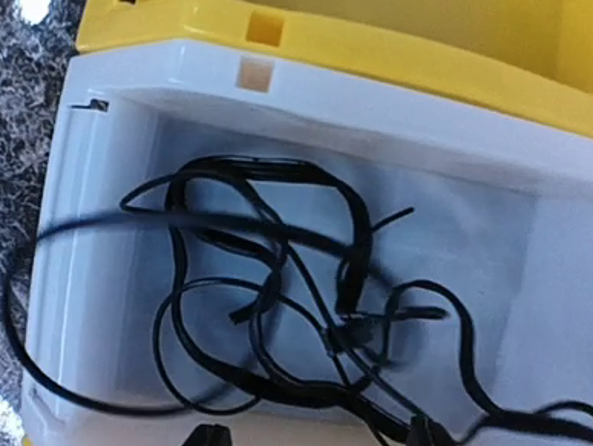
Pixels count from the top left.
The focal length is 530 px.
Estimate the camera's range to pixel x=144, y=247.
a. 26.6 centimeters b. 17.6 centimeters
b
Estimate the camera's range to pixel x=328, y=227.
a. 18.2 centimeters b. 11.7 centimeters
a
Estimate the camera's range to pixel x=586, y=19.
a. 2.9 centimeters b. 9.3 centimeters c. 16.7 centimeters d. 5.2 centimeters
c
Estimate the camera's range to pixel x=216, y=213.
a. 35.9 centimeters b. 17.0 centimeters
b
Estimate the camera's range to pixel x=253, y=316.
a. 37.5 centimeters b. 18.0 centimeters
b
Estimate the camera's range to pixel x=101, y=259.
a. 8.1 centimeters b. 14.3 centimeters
b
